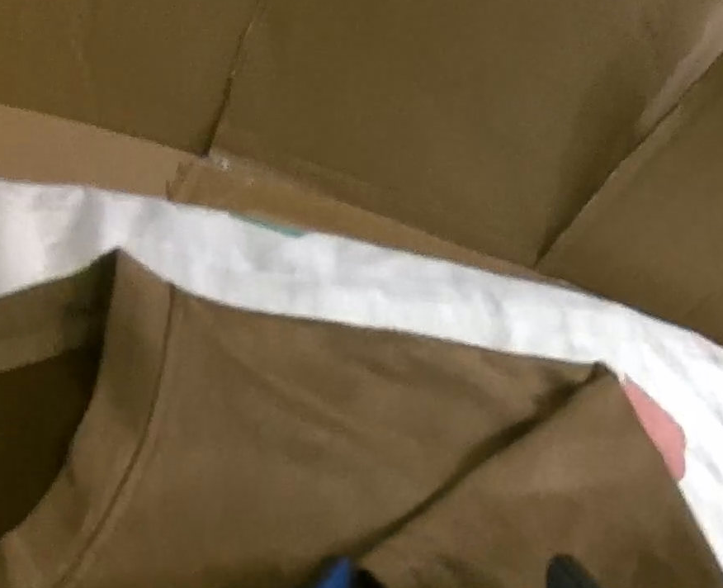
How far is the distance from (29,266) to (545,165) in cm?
25.6

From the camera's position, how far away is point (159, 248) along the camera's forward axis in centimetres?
23.7

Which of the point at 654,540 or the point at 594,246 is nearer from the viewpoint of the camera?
the point at 654,540

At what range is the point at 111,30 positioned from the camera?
30.8cm

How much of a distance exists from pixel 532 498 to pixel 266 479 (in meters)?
0.095

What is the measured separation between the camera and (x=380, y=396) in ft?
0.698

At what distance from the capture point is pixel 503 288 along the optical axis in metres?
0.292

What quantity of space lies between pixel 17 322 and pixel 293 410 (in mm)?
99

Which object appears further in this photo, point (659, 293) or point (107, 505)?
point (659, 293)

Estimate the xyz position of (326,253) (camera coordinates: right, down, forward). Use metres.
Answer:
(-0.015, -0.018, 0.268)

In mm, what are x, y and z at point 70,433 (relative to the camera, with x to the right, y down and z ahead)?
(-87, 37, 163)

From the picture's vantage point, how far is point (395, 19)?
276 millimetres

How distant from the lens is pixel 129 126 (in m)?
0.332

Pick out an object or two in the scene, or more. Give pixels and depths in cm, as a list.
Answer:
- brown T-shirt [289,438]: 18.6 cm
- white cloth [371,272]: 26.9 cm

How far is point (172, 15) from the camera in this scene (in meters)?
0.298

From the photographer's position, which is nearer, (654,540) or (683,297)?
(654,540)

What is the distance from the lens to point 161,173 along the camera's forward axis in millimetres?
277

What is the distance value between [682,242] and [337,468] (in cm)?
25.3
